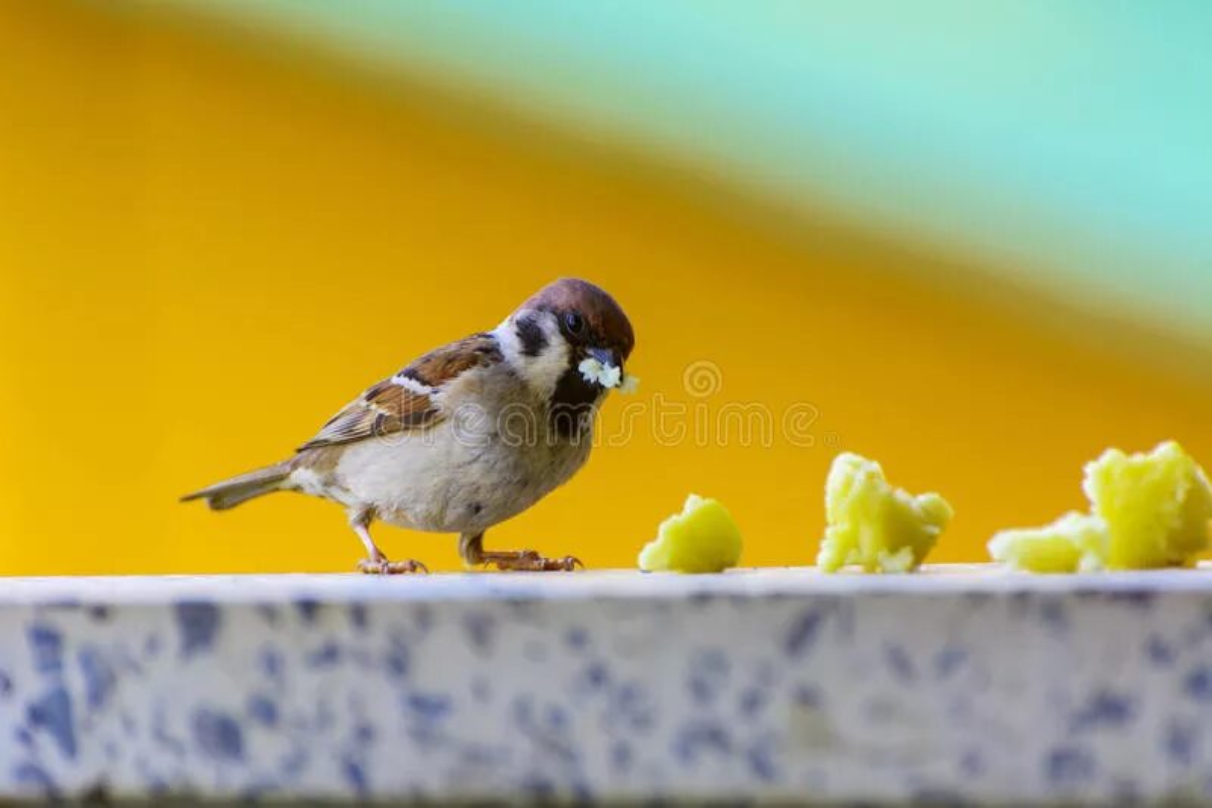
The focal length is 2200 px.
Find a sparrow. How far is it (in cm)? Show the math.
Location: (464, 432)
Opposite edges: (212, 508), (634, 338)
Size in pixels = √((634 - 212)² + (508 - 338)²) = 455 px
Real size ≈ 11.8 cm
Distance from the camera = focal length · real size / size in pixels = 2200 · 11.8 / 455 = 57.1 cm
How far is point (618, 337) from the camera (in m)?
0.56
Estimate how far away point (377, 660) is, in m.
0.29
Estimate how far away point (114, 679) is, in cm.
29.0
